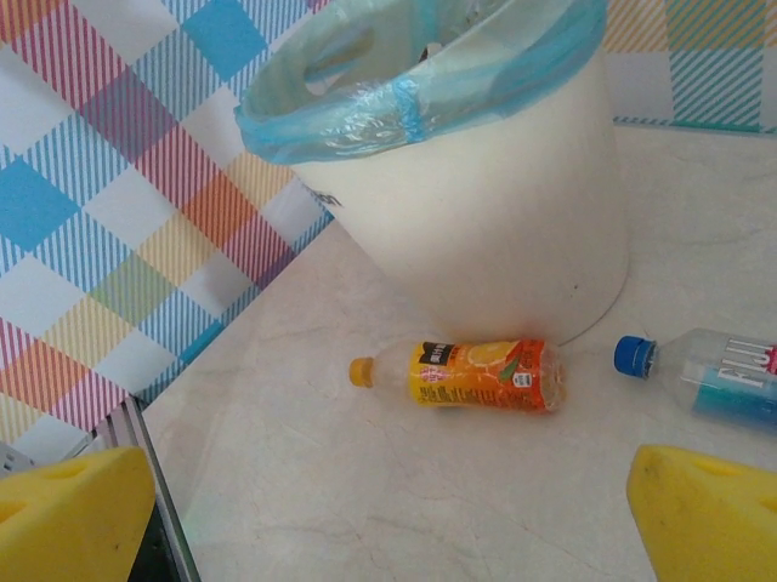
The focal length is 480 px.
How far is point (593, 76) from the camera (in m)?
0.30
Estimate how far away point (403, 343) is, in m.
0.46
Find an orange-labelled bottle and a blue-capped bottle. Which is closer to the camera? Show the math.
Orange-labelled bottle: at (505, 375), depth ≈ 38.4 cm
Blue-capped bottle: at (719, 375), depth ≈ 31.1 cm
Compare the depths: 31.1 < 38.4
Closer: blue-capped bottle
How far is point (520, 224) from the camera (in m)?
0.33
